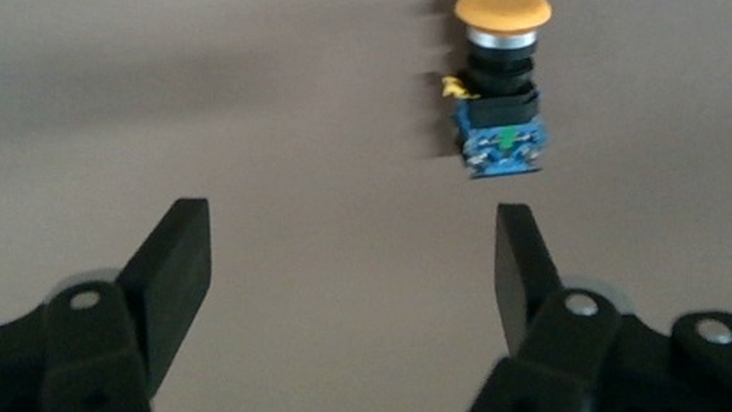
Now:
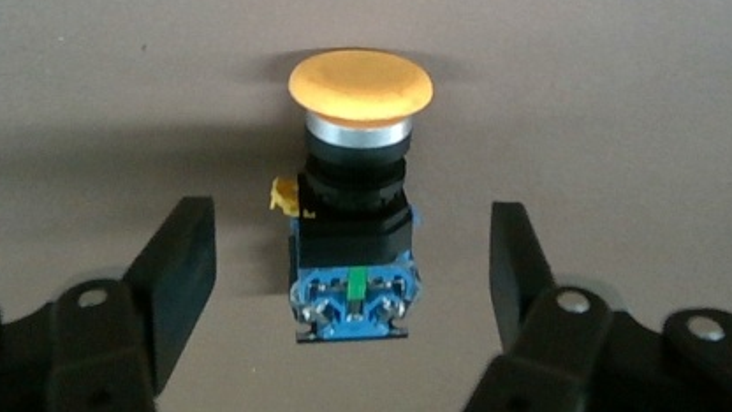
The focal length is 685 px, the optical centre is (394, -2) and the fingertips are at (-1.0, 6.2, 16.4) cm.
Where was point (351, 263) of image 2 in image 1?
[503, 124]
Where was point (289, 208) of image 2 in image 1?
[461, 93]
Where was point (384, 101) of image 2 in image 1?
[520, 17]
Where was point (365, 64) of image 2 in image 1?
out of view
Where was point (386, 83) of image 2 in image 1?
[520, 6]
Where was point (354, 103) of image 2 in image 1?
[500, 19]
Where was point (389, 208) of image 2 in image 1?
[525, 88]
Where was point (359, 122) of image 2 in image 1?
[504, 31]
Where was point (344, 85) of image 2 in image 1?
[492, 8]
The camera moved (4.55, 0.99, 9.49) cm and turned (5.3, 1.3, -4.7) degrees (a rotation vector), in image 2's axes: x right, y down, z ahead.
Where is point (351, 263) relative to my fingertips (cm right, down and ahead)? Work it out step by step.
In image 1: (503, 124)
Lens distortion: small
Corrected for the turn = (503, 124) rotated by (-5.3, -1.3, 4.7) degrees = (476, 198)
Shift in x = 476 - 351 = 125 px
Pixels from centre = 476 - 394 = 82 px
Depth = (focal length * move right - pixels from centre * move ahead) / shift = (685 * 4.55 - 82 * 9.49) / 125 = (3116.75 - 778.18) / 125 = 2338.57 / 125 = 18.7 cm
Right of the camera = (x - centre x) * depth / focal length = (351 - 394) * 18.7 / 685 = -1.2 cm
Down from the camera = (y - centre y) * depth / focal length = (263 - (-2)) * 18.7 / 685 = 7.2 cm
From the fingertips = (right, down, depth) - fingertips = (-1.2, 7.2, 18.7) - (-1.0, 6.2, 16.4) = (-0.2, 1.0, 2.3) cm
Between the fingers? no
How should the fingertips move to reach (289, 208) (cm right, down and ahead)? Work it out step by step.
In image 1: (461, 93)
Lens distortion: small
Corrected for the turn = (461, 93) rotated by (-5.3, -1.3, 4.7) degrees = (436, 163)
Shift in x = 436 - 289 = 147 px
Pixels from centre = 436 - 394 = 42 px
Depth = (focal length * move right - pixels from centre * move ahead) / shift = (685 * 4.55 - 42 * 9.49) / 147 = (3116.75 - 398.58) / 147 = 2718.17 / 147 = 18.5 cm
Right of the camera = (x - centre x) * depth / focal length = (289 - 394) * 18.5 / 685 = -2.8 cm
Down from the camera = (y - centre y) * depth / focal length = (208 - (-2)) * 18.5 / 685 = 5.7 cm
From the fingertips = (right, down, depth) - fingertips = (-2.8, 5.7, 18.5) - (-1.0, 6.2, 16.4) = (-1.8, -0.5, 2.1) cm
Between the fingers? no
